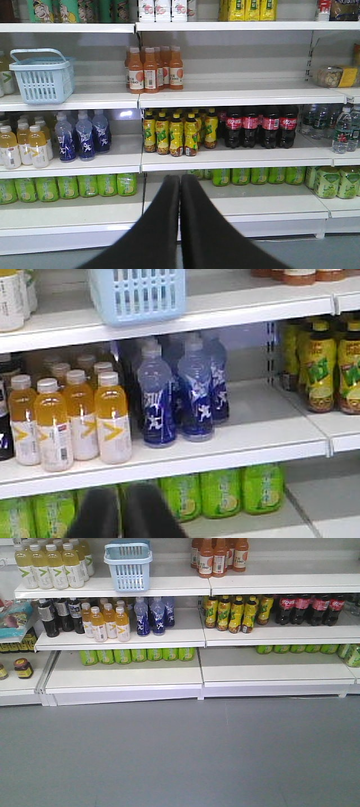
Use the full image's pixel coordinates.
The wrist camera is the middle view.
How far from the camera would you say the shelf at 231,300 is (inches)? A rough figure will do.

Its depth is about 47 in.

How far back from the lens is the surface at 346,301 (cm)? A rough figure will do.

About 111 cm from the camera.

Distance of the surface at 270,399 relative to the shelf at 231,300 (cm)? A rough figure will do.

Just about 39 cm.

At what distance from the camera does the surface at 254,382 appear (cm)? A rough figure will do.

It's about 162 cm away.

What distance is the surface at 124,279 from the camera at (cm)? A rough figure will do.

Roughly 106 cm from the viewpoint.

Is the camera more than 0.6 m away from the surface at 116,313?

Yes.

